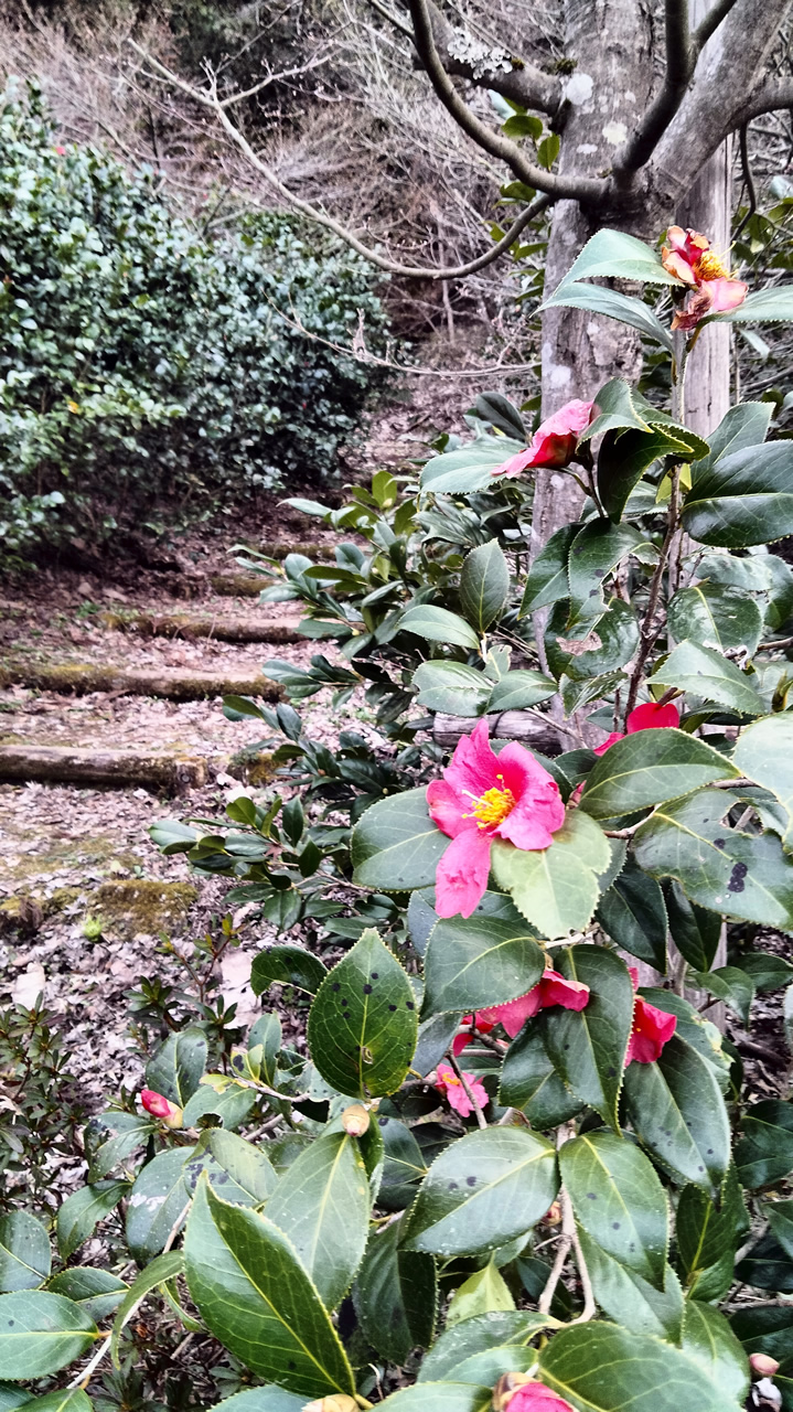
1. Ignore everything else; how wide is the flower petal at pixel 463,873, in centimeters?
About 2.3 centimeters.
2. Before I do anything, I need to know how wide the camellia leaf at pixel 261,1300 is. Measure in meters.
About 0.039 meters.
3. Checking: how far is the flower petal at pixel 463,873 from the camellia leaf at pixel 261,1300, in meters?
About 0.177 meters.
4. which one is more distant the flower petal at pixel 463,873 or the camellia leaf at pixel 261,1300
The flower petal.
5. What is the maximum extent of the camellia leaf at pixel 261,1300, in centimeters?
About 8.7 centimeters.
